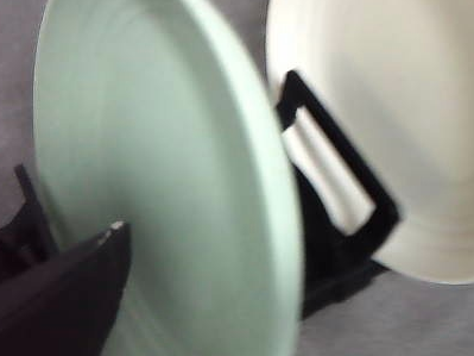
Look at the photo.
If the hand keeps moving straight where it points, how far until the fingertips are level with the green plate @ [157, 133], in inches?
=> ~4.5 inches
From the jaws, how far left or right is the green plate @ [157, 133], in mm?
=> 72 millimeters to the left
